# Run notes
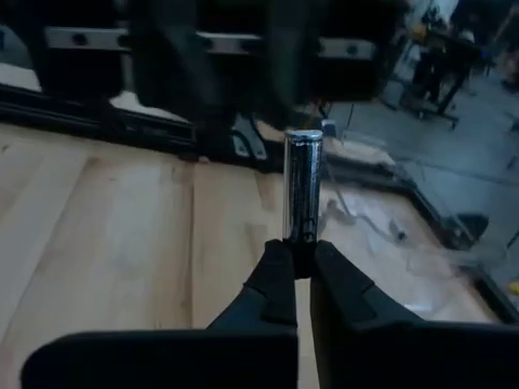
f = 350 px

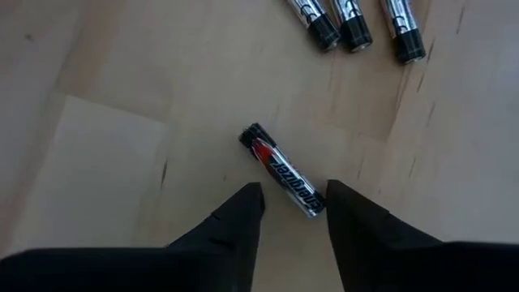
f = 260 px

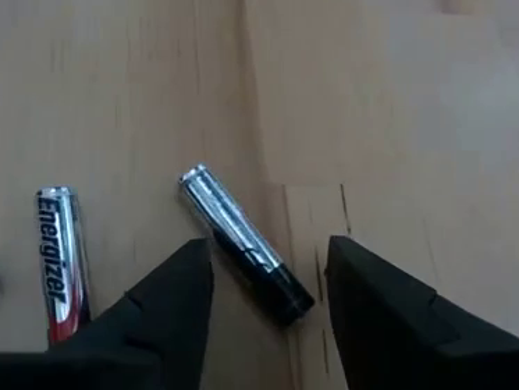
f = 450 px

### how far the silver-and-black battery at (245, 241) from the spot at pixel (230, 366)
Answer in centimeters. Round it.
3

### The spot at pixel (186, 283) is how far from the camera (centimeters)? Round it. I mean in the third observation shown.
8

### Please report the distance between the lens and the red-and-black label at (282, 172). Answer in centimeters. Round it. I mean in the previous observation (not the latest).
9

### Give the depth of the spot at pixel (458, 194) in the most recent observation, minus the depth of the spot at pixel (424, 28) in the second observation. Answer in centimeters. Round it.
3

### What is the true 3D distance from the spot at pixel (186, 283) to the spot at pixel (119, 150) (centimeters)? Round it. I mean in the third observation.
5

